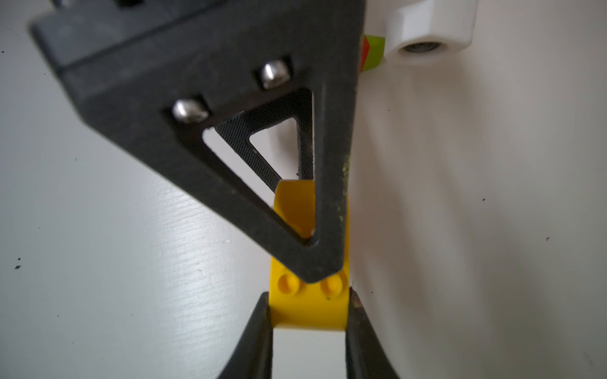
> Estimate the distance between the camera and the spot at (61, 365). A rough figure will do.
161 millimetres.
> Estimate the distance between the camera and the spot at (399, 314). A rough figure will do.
170 millimetres.
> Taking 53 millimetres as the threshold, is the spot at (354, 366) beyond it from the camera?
Yes.
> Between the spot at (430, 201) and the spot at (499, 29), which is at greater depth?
The spot at (499, 29).
